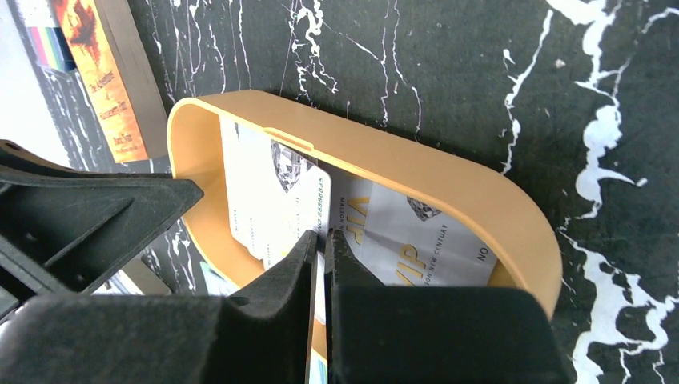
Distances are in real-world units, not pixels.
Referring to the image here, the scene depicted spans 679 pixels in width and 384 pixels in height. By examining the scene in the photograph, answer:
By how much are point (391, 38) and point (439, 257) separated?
0.09 metres

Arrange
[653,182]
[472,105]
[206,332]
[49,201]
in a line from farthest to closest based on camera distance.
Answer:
[49,201] → [472,105] → [653,182] → [206,332]

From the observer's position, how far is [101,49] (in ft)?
0.86

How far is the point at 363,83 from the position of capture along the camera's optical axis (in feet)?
0.48

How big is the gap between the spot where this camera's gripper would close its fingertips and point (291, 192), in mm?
23

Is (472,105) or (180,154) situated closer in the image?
(472,105)

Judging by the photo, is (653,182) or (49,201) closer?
(653,182)

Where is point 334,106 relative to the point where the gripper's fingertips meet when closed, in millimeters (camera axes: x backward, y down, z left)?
(-10, -58, -5)

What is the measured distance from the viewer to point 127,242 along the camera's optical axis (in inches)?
7.28

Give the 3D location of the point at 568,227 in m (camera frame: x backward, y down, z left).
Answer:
(-0.113, 0.011, -0.075)

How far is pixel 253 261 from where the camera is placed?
8.30 inches

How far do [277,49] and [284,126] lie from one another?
0.06m

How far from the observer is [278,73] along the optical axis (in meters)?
0.18

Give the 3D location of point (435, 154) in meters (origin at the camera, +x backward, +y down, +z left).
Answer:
(-0.121, -0.014, -0.033)

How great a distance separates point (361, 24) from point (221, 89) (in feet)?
0.37

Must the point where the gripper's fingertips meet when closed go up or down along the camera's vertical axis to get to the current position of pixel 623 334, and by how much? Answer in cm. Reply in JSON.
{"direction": "down", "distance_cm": 2.9}

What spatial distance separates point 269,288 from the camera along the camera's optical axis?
8.2 cm

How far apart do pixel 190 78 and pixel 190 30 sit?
0.03m

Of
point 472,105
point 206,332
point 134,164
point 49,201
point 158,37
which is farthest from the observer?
point 134,164

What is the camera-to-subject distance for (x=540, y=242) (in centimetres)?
9.8

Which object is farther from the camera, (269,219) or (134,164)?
(134,164)

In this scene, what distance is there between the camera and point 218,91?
0.22 meters

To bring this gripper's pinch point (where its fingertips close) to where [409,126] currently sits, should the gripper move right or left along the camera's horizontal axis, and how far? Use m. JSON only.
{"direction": "right", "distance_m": 0.035}

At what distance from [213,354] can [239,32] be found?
7.40 inches

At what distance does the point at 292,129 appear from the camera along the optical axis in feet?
0.43

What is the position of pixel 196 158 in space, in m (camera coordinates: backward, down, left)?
(-0.197, -0.021, 0.082)

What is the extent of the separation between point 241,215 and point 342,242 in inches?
3.79
